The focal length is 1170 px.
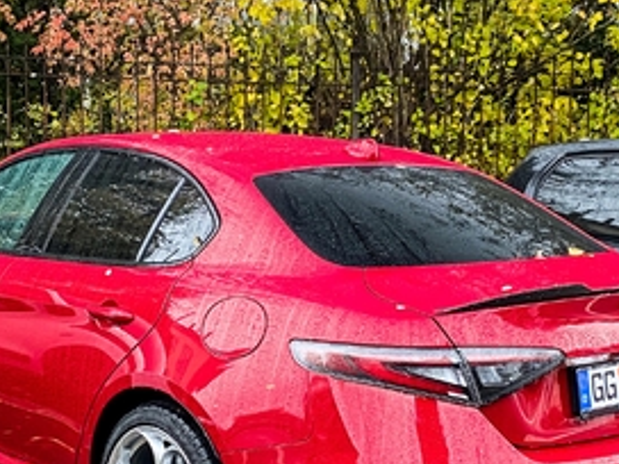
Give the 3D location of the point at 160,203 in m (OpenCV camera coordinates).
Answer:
(-0.47, -0.09, 3.70)

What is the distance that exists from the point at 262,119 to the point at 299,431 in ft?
24.9

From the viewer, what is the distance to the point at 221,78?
33.6 ft

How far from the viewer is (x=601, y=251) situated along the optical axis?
3.73 meters

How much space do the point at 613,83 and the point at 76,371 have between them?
24.2ft

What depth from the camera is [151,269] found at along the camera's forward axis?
3.51m

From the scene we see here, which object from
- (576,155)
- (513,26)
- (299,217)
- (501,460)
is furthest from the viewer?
(513,26)

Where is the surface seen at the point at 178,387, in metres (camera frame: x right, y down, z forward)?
(-0.36, 0.43, 3.18)

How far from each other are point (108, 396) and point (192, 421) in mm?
377

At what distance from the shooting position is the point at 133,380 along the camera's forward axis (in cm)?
335

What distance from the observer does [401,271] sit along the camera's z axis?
3.14m

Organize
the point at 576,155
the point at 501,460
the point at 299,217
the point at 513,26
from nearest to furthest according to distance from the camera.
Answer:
1. the point at 501,460
2. the point at 299,217
3. the point at 576,155
4. the point at 513,26

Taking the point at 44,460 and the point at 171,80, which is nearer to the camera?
the point at 44,460

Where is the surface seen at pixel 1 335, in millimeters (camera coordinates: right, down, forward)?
(-1066, 358, 4010)

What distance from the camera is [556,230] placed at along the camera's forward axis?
3.84 metres

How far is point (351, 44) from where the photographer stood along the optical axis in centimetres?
1037

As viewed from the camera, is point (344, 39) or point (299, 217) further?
point (344, 39)

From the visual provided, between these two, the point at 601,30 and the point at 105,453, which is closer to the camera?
the point at 105,453

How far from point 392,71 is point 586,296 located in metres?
7.38

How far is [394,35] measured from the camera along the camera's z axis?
404 inches

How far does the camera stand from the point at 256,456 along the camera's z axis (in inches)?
117

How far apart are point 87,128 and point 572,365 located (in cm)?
834

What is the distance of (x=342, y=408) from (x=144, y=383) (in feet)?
2.34
